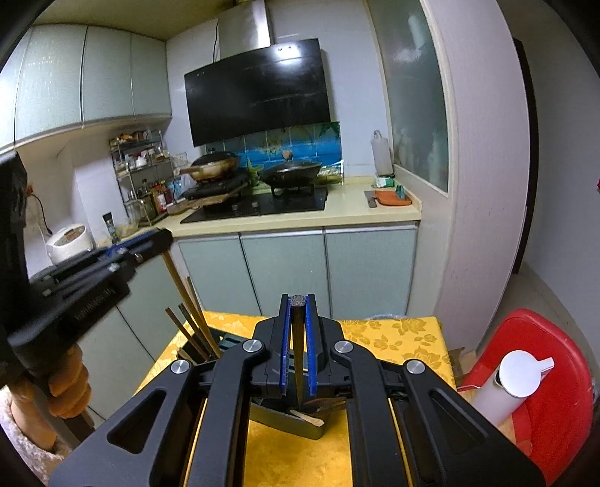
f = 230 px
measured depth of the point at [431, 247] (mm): 714
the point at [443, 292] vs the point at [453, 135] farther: point at [443, 292]
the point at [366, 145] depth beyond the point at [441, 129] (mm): 724
